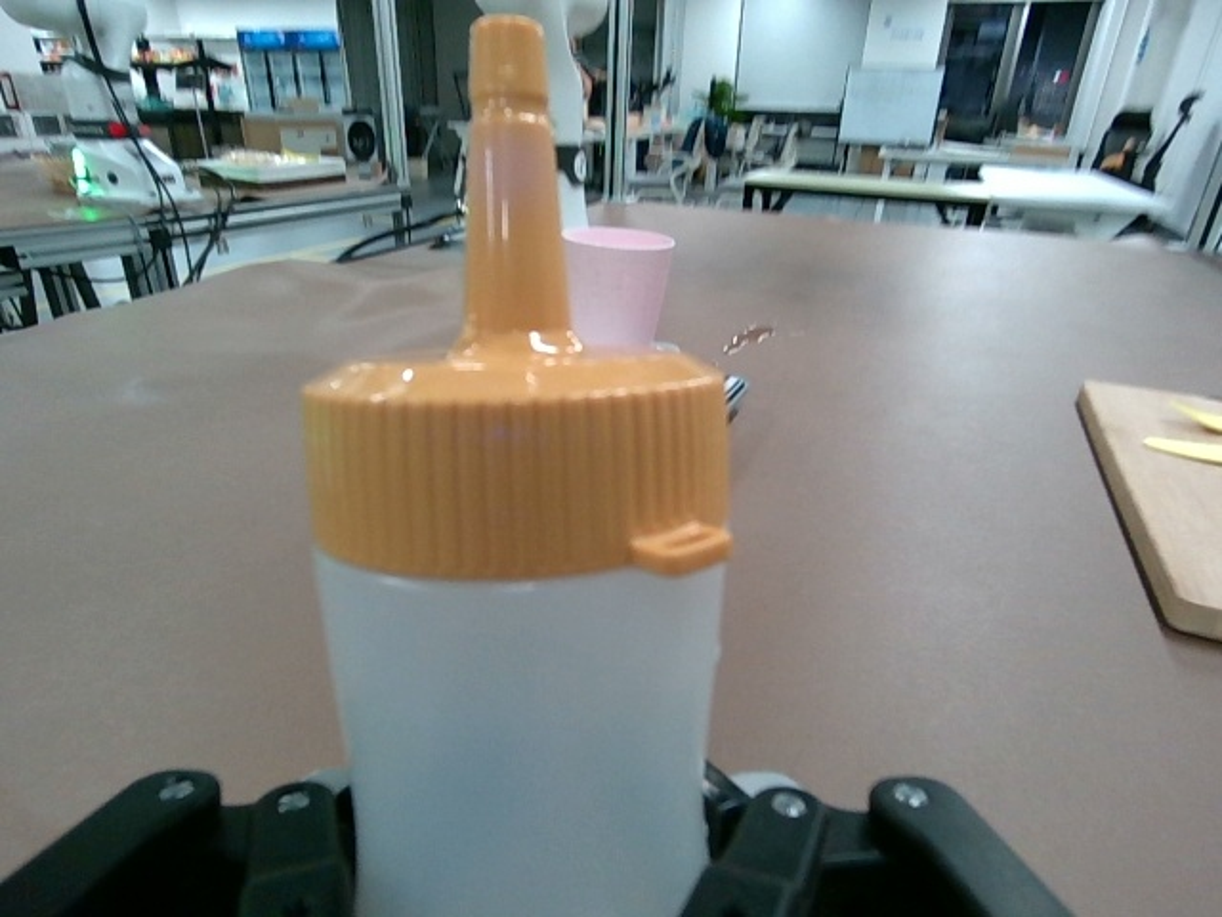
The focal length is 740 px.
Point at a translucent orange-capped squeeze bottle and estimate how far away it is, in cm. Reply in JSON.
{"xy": [520, 495], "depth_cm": 7.3}
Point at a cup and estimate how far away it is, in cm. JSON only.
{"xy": [617, 266], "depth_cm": 46.8}
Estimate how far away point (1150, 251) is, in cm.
131.1
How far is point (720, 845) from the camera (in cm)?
10.8
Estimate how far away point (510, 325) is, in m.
0.09
